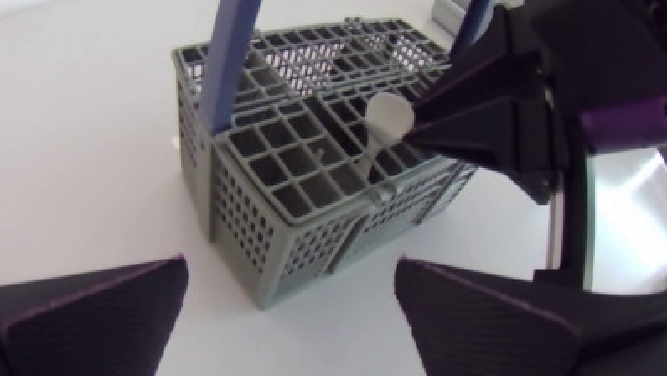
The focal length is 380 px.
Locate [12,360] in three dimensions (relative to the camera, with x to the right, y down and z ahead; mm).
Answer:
(-44, 25, 35)

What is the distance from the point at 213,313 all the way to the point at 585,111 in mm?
243

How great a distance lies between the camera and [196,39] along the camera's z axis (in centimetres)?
42.5

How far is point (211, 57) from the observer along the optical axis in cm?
15.8

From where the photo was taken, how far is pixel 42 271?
0.702 feet

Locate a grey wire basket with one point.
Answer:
(324, 208)

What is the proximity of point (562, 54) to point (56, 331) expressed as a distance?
13.5 cm

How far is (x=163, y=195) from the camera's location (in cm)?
28.5

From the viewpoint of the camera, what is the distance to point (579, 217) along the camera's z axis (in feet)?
0.385

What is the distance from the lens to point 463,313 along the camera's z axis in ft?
0.250

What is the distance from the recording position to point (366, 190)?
0.186m

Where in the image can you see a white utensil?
[389, 120]

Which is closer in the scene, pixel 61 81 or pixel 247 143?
pixel 247 143

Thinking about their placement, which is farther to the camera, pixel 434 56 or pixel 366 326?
pixel 434 56

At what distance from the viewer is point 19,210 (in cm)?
23.2

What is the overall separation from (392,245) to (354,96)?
5.61 inches

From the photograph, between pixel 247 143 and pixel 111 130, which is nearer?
pixel 247 143

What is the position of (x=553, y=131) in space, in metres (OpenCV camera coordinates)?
(0.085, -0.020, 0.128)

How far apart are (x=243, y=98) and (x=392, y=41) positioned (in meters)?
0.159
